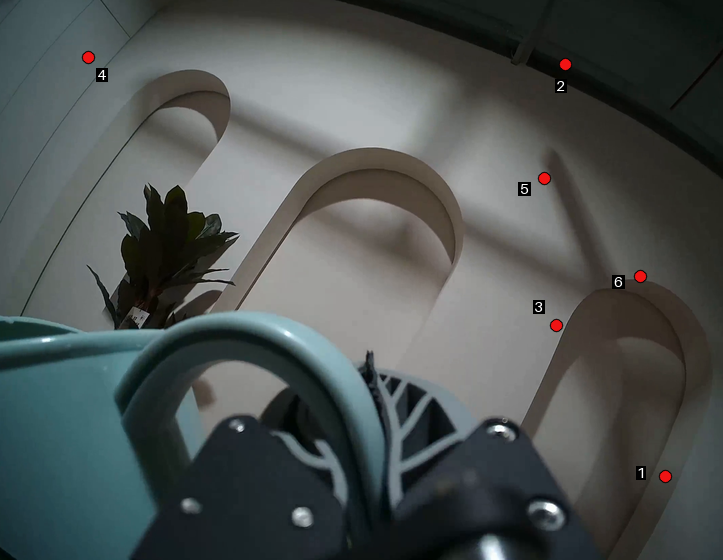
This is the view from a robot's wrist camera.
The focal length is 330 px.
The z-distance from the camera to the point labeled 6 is 4.0 ft.
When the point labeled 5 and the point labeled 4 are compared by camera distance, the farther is the point labeled 4.
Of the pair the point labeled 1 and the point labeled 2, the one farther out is the point labeled 2.
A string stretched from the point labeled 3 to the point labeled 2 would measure 4.6 ft.
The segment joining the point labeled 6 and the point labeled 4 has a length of 10.7 ft.
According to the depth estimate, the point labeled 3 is 4.0 ft from the camera.
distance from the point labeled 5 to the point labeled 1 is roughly 4.7 ft
